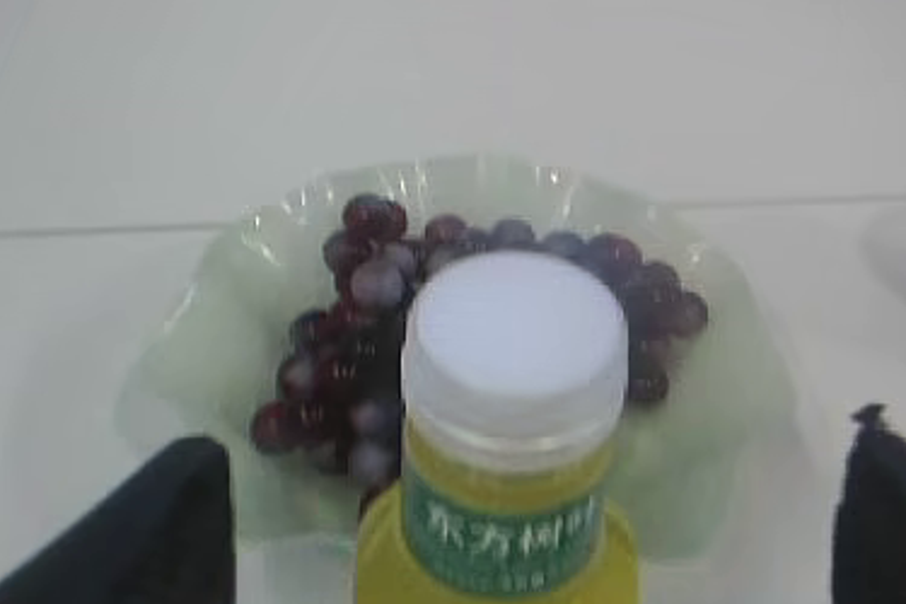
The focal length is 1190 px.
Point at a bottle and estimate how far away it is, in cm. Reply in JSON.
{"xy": [498, 593], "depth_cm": 22.9}
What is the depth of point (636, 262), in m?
0.451
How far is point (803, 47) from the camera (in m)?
0.706
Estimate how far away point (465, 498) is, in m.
0.213
